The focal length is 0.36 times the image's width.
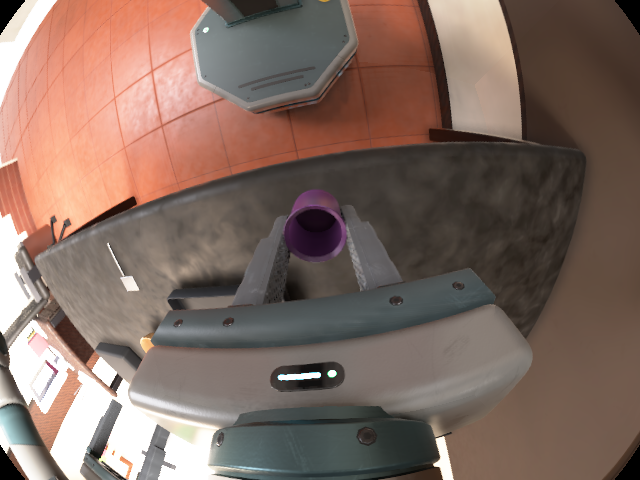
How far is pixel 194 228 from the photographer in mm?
297

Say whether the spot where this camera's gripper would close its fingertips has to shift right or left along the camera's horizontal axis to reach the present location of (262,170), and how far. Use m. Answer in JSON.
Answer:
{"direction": "left", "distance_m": 0.068}

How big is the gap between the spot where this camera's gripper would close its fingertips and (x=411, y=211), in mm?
141

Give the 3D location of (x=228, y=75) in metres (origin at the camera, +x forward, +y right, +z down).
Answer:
(0.561, -0.294, -0.528)

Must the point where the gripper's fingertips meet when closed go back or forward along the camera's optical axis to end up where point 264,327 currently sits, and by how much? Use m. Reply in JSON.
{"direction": "back", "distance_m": 0.138}

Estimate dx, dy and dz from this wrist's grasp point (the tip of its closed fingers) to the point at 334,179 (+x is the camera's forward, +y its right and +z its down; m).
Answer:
(0.054, 0.020, -0.055)

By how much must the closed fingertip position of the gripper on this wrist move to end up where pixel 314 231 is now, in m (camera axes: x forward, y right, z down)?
(0.013, -0.002, 0.008)

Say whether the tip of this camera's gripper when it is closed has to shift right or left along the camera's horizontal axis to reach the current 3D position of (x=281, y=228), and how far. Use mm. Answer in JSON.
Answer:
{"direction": "left", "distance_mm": 26}

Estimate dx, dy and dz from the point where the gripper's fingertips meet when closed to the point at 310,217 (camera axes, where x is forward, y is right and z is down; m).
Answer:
(0.006, -0.005, -0.005)

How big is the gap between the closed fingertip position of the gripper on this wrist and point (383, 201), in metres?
0.109

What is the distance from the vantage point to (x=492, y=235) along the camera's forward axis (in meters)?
0.287

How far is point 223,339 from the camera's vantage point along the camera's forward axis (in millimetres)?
66

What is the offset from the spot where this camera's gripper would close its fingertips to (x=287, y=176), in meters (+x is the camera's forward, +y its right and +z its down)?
(0.055, -0.035, -0.059)

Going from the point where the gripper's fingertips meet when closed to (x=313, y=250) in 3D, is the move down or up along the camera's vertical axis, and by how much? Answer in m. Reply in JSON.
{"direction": "down", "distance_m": 0.025}

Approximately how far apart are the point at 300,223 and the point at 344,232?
61mm

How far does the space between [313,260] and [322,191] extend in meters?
0.063

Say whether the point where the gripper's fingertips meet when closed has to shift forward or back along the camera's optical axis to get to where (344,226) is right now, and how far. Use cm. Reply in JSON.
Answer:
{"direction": "back", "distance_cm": 4.1}

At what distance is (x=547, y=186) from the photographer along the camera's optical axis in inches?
9.45

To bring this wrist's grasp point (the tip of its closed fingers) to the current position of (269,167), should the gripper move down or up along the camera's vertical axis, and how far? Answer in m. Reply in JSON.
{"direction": "up", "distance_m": 0.075}

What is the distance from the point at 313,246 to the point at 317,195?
4.3 centimetres
